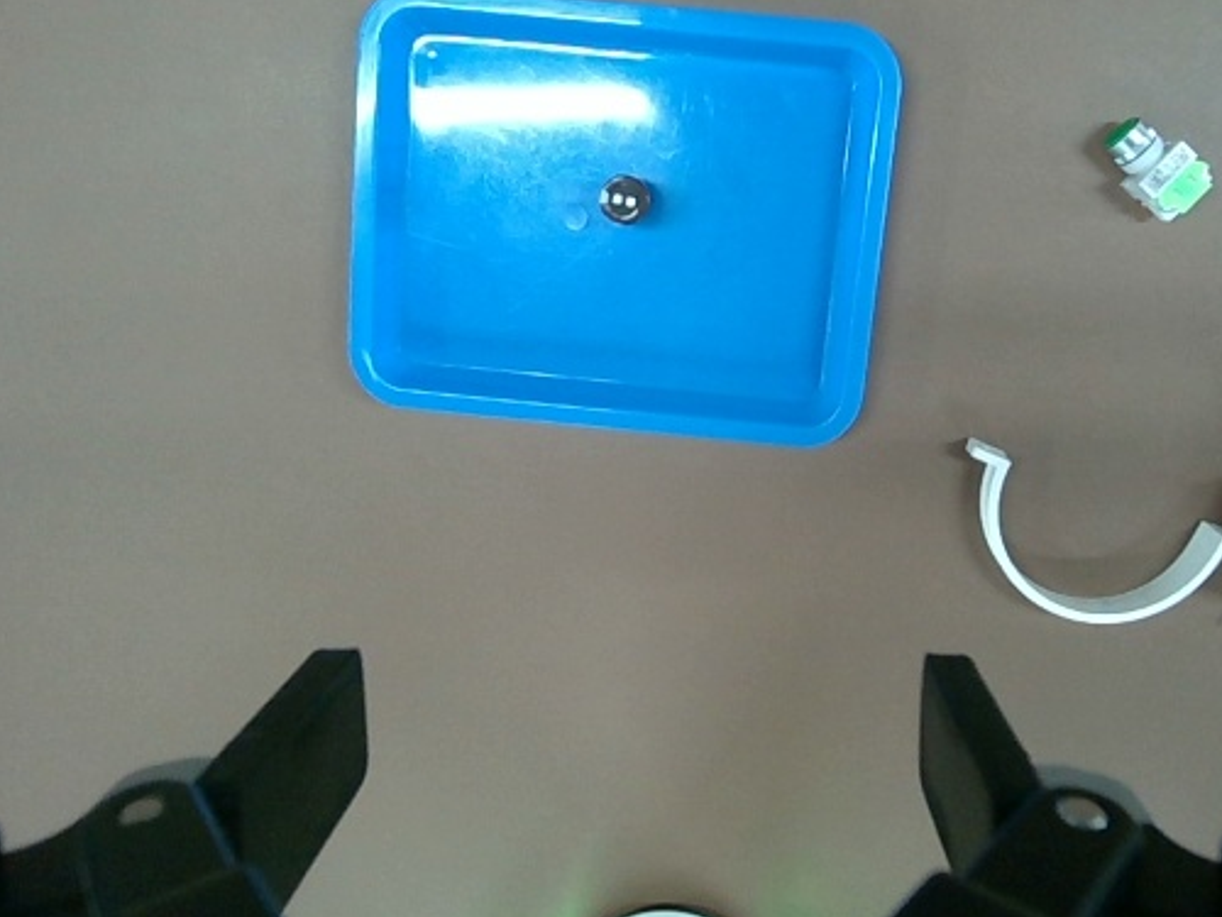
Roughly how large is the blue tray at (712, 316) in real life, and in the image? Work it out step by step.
Actual size: about 32.8 cm
Opposite edges: (356, 191), (879, 239)
Apparent size = sqrt((879 - 356)^2 + (239 - 191)^2) = 525 px
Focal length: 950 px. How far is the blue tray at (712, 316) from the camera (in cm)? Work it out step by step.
Depth = focal length * actual size / apparent size = 950 * 32.8 / 525 = 59.4 cm
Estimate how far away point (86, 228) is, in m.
0.627
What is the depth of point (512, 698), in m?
0.679
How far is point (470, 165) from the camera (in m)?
0.612
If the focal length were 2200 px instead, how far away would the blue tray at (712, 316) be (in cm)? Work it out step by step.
Depth = focal length * actual size / apparent size = 2200 * 32.8 / 525 = 137.4 cm
